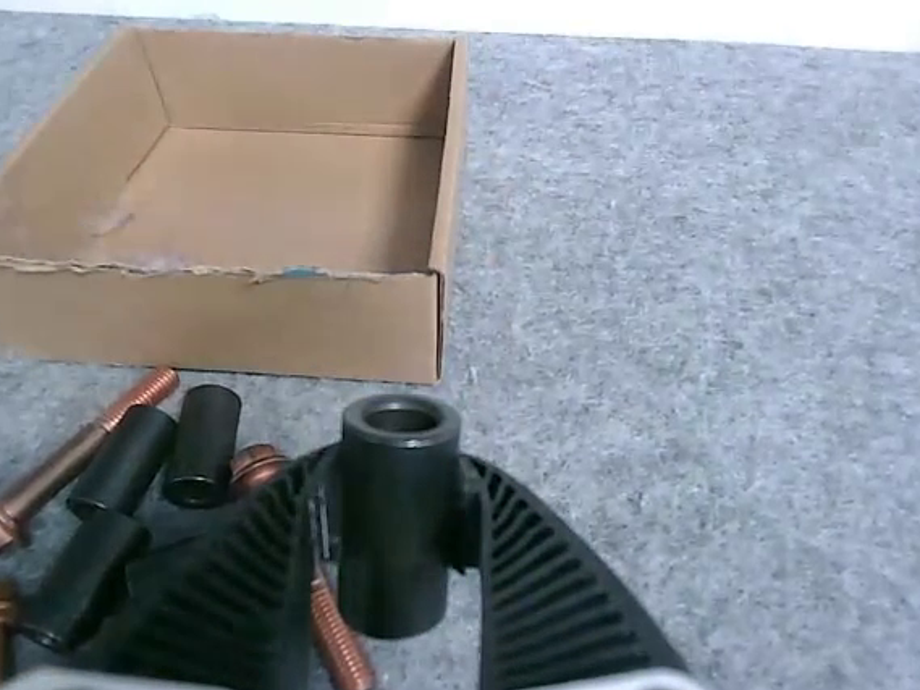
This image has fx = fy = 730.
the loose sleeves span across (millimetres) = 17
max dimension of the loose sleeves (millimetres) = 37
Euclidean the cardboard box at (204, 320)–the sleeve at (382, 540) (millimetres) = 130
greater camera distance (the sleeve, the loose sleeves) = loose sleeves
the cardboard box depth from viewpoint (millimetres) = 225
